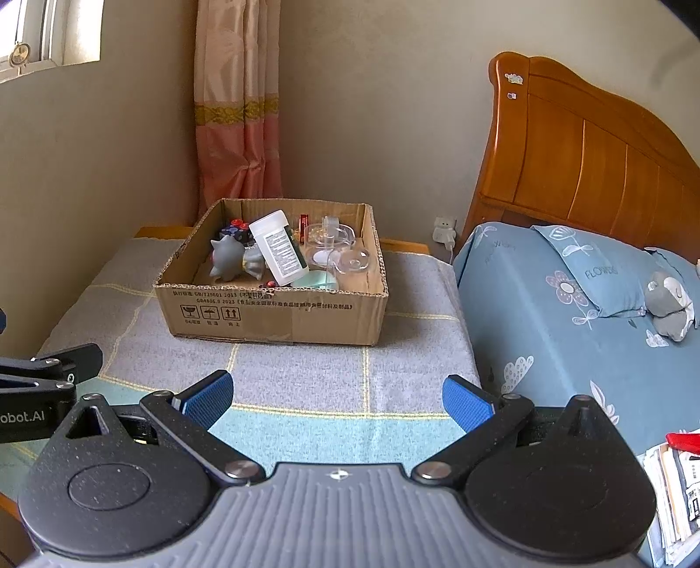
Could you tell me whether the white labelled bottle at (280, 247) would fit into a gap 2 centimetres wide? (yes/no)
no
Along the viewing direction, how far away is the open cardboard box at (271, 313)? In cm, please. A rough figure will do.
33 centimetres
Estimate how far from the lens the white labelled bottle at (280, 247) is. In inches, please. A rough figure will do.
14 inches
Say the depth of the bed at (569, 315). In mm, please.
637 millimetres
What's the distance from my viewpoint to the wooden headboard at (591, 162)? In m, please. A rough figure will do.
0.82 metres
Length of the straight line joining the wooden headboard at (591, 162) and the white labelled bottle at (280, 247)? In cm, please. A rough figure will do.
115 centimetres
